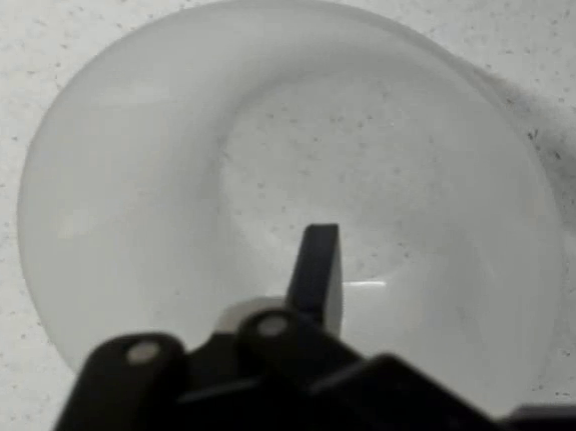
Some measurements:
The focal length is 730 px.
Prompt: How far away from the viewer does the bowl at <274, 155> sit?
Response: Around 0.348 metres.

Prompt: I want to know how far the bowl at <274, 155> is from point <467, 165>.
Response: Around 0.090 metres.

Prompt: Please tell me whether point <283, 374> or point <36, 114> is farther from the camera.
Response: Point <36, 114>.

Prompt: For this image, determine the depth of point <467, 165>.
Response: Around 0.327 metres.

